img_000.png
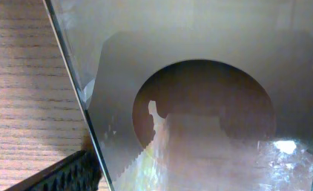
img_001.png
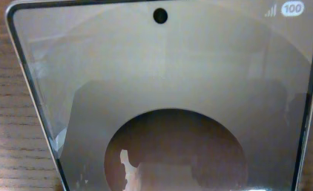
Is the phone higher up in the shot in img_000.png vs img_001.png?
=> yes
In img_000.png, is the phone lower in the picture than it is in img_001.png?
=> no
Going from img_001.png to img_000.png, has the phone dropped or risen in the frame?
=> risen
